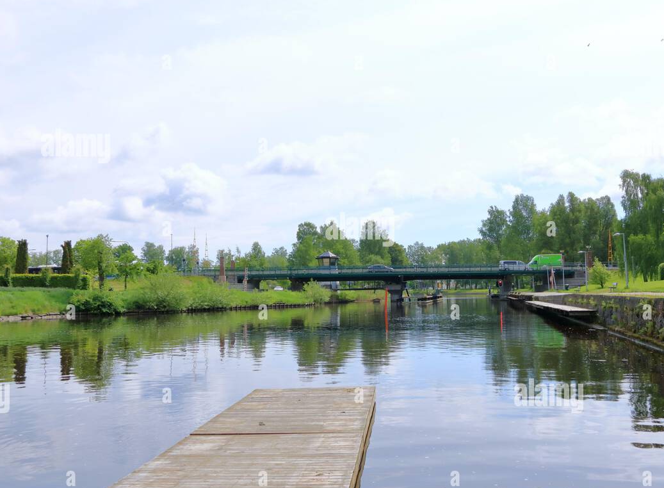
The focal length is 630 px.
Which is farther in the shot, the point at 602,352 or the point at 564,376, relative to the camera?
the point at 602,352

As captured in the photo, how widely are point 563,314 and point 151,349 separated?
31.4 m

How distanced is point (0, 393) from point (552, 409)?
15.5 meters

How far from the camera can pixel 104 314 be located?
71784 mm

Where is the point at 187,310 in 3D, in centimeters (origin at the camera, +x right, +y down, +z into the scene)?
(-1806, 839, 7964)

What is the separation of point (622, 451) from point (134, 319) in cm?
5703

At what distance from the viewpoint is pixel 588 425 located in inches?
516

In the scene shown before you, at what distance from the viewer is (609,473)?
9.82 m

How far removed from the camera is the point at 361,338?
1483 inches

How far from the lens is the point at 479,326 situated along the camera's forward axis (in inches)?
1779

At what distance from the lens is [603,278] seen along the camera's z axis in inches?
3053

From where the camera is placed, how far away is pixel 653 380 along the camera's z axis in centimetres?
1868

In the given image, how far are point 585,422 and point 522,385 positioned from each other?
522 centimetres

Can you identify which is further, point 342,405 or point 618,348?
point 618,348

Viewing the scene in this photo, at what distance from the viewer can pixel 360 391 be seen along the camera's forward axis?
16.0 metres

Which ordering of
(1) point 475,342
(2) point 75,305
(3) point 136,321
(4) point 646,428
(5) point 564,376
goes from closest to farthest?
1. (4) point 646,428
2. (5) point 564,376
3. (1) point 475,342
4. (3) point 136,321
5. (2) point 75,305

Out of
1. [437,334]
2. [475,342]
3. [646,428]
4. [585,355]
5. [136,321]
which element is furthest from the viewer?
[136,321]

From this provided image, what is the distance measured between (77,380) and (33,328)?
30199 mm

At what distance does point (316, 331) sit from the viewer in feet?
145

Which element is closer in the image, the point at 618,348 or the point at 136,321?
the point at 618,348

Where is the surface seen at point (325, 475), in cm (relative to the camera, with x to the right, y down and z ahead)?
(-9, 328, 886)

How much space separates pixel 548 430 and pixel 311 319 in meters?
47.8

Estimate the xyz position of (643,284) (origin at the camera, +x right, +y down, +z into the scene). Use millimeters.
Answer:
(32078, 4116, 63618)
